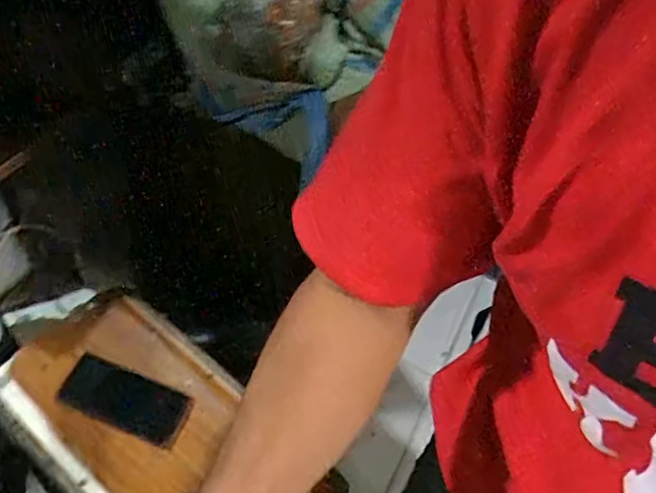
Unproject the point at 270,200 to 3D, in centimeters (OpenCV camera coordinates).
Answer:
(-9.8, -7.7, 100.6)

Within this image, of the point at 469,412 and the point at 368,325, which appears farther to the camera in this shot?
the point at 469,412

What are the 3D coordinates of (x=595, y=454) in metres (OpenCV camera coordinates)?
(0.149, 0.116, 0.346)

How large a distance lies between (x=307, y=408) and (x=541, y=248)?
8.16 inches

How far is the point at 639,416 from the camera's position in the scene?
285 mm

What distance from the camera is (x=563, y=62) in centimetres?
22.3

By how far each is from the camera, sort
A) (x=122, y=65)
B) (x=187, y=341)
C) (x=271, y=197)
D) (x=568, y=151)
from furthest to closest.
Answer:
(x=271, y=197) > (x=187, y=341) > (x=122, y=65) > (x=568, y=151)

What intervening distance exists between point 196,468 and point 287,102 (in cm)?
51.0

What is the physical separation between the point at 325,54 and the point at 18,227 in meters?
0.923

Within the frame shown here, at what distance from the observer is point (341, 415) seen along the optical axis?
0.418m

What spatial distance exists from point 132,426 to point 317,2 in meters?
0.641

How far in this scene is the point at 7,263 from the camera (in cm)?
142.0

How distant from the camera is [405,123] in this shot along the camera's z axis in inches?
11.83

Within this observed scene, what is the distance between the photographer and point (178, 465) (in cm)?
77.5

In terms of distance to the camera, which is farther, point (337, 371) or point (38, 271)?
point (38, 271)

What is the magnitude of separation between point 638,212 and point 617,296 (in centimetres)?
3.9

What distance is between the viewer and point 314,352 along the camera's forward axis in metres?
0.409

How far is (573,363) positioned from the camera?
300mm

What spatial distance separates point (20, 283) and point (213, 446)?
3.155 feet

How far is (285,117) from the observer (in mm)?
872

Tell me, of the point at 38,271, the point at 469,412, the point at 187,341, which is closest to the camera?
the point at 469,412

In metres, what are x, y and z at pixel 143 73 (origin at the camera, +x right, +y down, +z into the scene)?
(-0.247, -0.231, 0.787)
